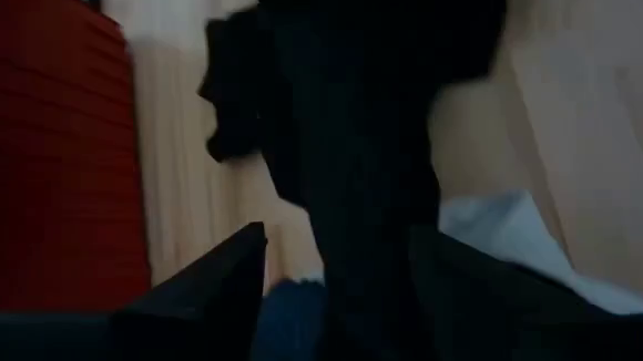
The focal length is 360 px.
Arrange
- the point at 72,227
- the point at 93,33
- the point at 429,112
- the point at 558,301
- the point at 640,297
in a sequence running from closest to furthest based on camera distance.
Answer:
the point at 558,301 → the point at 640,297 → the point at 429,112 → the point at 72,227 → the point at 93,33

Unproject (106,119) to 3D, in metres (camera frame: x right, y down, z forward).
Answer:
(-0.272, -0.078, 0.444)

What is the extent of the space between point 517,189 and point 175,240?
1.156 ft

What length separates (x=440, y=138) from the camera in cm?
26.4

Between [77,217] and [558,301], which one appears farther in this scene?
[77,217]

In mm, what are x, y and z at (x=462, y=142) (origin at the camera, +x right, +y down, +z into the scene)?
(100, -27, 255)

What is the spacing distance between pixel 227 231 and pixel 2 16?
0.324m

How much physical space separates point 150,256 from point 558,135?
43.4 cm

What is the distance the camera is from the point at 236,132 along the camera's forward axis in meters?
0.364

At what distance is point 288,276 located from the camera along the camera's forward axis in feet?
1.052

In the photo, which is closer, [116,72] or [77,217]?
[77,217]

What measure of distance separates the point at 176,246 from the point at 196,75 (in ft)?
0.669

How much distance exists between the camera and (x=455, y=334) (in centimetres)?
8.1

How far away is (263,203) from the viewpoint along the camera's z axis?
348mm

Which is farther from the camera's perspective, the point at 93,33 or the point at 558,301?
the point at 93,33

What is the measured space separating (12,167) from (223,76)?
0.214m

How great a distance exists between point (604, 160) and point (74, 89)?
1.682ft

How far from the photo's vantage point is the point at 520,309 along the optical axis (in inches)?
2.43

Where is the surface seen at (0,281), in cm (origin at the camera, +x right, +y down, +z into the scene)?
(-26.5, 8.4, 28.7)

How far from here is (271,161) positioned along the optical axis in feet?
1.108

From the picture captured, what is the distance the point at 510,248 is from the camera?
21.3 cm

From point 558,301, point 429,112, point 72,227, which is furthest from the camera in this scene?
point 72,227

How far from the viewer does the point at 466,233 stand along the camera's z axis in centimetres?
23.8
